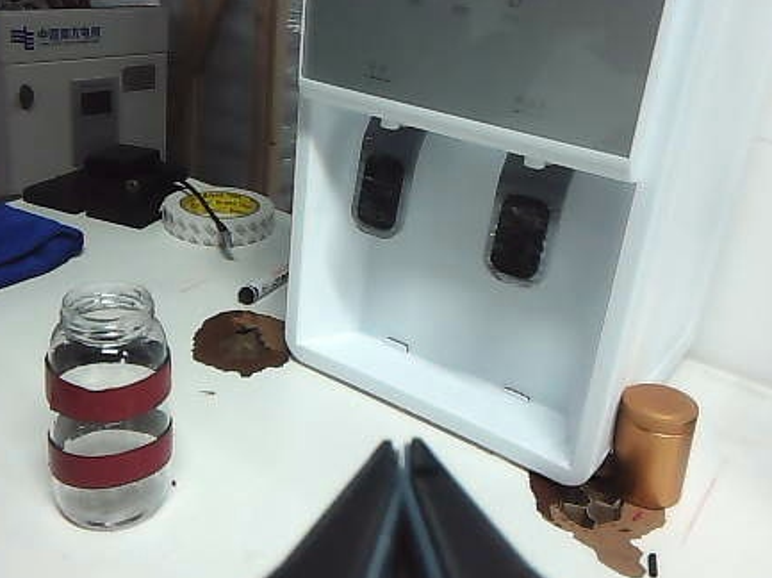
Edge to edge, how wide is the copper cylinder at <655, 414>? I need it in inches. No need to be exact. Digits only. 2
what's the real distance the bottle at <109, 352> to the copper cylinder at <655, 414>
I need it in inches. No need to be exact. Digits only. 13
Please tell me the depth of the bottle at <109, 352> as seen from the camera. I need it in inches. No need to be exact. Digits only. 16
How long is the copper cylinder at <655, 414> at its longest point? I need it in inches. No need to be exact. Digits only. 3
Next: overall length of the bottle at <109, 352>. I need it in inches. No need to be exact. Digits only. 5
